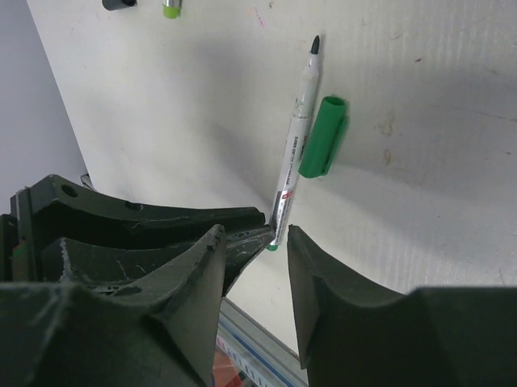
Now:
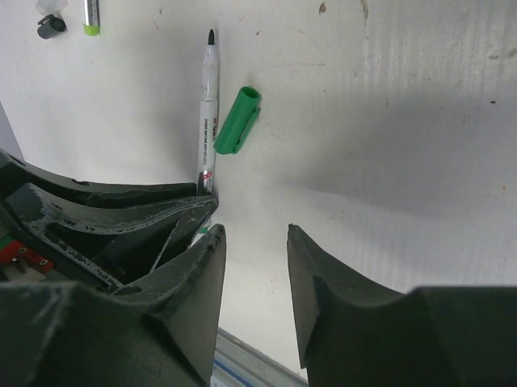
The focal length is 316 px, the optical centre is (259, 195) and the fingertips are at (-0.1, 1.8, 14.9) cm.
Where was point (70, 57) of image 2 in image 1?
[137, 35]
